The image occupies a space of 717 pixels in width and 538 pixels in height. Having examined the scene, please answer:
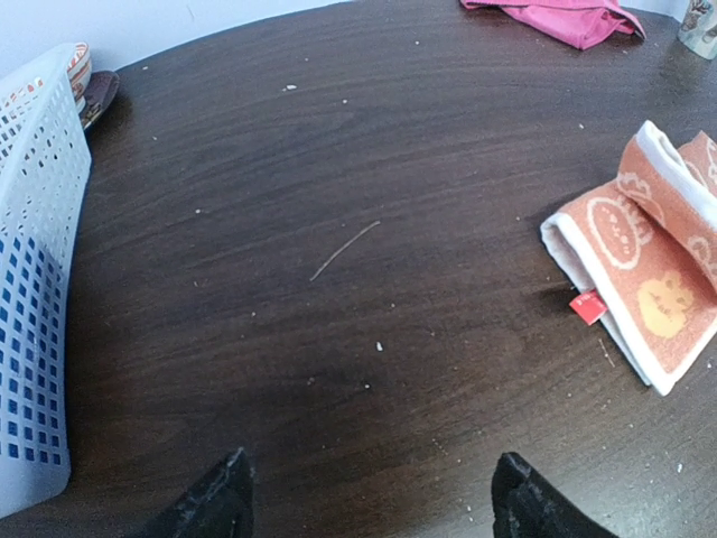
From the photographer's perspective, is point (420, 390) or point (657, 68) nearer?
point (420, 390)

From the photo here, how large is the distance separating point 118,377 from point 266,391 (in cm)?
9.7

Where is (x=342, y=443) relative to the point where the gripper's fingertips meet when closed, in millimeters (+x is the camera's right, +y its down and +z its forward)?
(-14, 26, 77)

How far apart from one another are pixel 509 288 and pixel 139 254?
0.237 meters

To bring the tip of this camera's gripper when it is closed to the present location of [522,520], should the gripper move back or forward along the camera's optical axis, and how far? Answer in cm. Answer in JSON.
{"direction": "back", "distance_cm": 2.2}

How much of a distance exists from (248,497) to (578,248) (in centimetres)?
19.9

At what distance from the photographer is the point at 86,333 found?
0.649ft

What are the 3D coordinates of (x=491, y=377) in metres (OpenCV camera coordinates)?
(0.063, 0.050, 0.182)

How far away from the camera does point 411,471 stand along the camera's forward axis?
0.536 feet

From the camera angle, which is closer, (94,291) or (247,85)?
(94,291)

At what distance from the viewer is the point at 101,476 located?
15.9 cm

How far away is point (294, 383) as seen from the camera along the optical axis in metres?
0.184

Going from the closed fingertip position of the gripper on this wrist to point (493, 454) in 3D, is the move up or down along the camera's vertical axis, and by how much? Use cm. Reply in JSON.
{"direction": "down", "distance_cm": 3.2}

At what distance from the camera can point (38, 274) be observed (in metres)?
0.163

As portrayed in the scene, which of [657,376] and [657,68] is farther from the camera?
[657,68]

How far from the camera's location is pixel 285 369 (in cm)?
18.8

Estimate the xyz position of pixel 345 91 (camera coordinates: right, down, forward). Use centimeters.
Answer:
(-1.9, -15.7, 28.7)

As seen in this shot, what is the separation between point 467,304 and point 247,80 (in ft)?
0.920

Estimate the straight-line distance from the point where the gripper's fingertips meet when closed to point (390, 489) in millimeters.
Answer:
81

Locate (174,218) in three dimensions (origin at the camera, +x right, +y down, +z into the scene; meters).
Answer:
(-0.134, -0.043, 0.235)

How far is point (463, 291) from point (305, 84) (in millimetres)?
226

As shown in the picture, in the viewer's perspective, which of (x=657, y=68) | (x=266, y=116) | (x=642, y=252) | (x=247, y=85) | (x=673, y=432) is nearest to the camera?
(x=673, y=432)

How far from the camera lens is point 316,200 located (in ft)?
0.773

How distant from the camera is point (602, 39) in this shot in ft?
1.126

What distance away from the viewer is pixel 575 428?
0.547 ft

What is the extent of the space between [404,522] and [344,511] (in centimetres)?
2.9

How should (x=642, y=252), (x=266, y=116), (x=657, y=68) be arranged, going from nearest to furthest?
1. (x=642, y=252)
2. (x=266, y=116)
3. (x=657, y=68)
